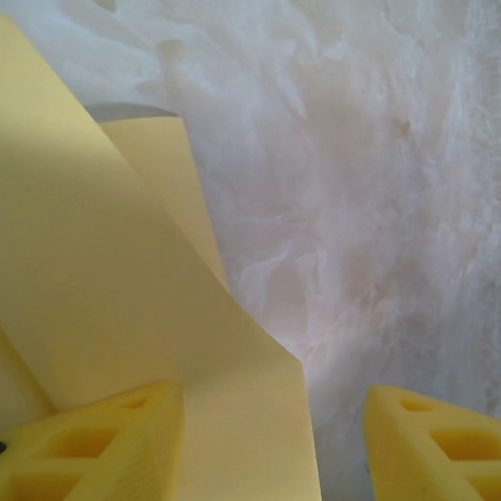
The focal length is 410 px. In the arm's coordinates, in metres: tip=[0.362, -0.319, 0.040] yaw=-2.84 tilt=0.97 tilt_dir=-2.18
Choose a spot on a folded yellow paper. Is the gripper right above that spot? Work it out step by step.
Folded yellow paper: pixel (101, 260)
Spot straight below the gripper: (248, 396)
Gap right in the picture: about -0.034 m
Gap up in the picture: about 0.032 m
Picture right, in the arm's axes = (cos(yaw), sin(yaw)) = (cos(-2.84), sin(-2.84)) = (-0.955, -0.297)
Picture up, in the arm's axes = (-sin(yaw), cos(yaw)) = (0.297, -0.955)
Move = gap right * picture right + gap up * picture up = -0.034 * (-0.955, -0.297) + 0.032 * (0.297, -0.955) = (0.042, -0.020) m
Goal = tip + move = (0.362, -0.319) + (0.042, -0.020) = (0.404, -0.339) m
Distance to move = sqrt(0.042^2 + (-0.020)^2) = 0.047 m
Lined up (within 0.02 m)? 0.047 >= 0.02, so no
